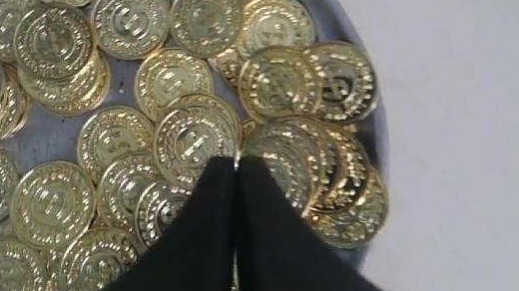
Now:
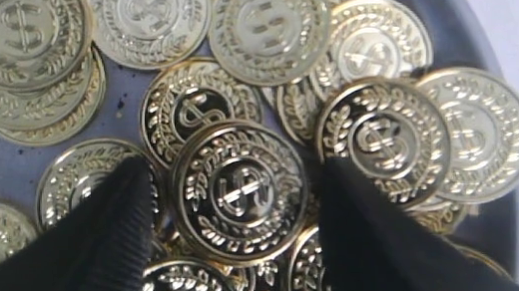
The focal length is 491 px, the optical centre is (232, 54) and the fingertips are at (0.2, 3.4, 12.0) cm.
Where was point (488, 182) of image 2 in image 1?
[351, 111]
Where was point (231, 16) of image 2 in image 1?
[183, 17]
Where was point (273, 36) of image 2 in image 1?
[210, 25]
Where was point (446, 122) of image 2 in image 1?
[321, 72]
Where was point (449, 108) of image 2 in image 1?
[325, 65]
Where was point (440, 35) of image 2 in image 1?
[317, 14]
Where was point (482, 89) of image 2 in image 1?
[345, 50]
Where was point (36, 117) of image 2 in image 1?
[69, 96]
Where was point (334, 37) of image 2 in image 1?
[249, 22]
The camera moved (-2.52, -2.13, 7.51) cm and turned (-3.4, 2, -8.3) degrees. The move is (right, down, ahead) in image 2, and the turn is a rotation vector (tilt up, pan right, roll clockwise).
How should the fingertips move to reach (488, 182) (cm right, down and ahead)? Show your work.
Same point in image 1: (351, 111)
Lens distortion: small
With the camera's turn undone = (351, 111) rotated by (3.4, -2, 8.3) degrees = (325, 97)
Shift in x = 325 − 488 = -163 px
Pixels from centre = 325 − 232 = 93 px
Depth = (focal length × move right − pixels from centre × move ahead) / shift = (491 × (-2.52) − 93 × 7.51) / (-163) = (-1237.32 − 698.43) / (-163) = -1935.75 / (-163) = 11.9 cm
Right of the camera = (x − centre x) × depth / focal length = (488 − 232) × 11.9 / 491 = 6.2 cm
Down from the camera = (y − centre y) × depth / focal length = (182 − 54) × 11.9 / 491 = 3.1 cm
Offset = (right, down, depth) − fingertips = (6.2, 3.1, 11.9) − (0.2, 3.4, 12.0) = (6.0, -0.3, -0.1) cm
If I closed now, would that point be between the fingertips? no
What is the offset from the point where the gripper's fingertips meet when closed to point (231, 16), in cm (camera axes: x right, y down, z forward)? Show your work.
Same point in image 1: (183, 17)
Lens distortion: small
With the camera's turn undone = (183, 17) rotated by (3.4, -2, 8.3) degrees = (173, -21)
Shift in x = 173 − 231 = -58 px
Pixels from centre = 173 − 232 = -59 px
Depth = (focal length × move right − pixels from centre × move ahead) / shift = (491 × (-2.52) − (-59) × 7.51) / (-58) = (-1237.32 − (-443.09)) / (-58) = -794.23 / (-58) = 13.7 cm
Right of the camera = (x − centre x) × depth / focal length = (231 − 232) × 13.7 / 491 = 0.0 cm
Down from the camera = (y − centre y) × depth / focal length = (16 − 54) × 13.7 / 491 = -1.1 cm
Offset = (right, down, depth) − fingertips = (0.0, -1.1, 13.7) − (0.2, 3.4, 12.0) = (-0.2, -4.5, 1.7) cm
If I closed now, would that point be between the fingertips? no
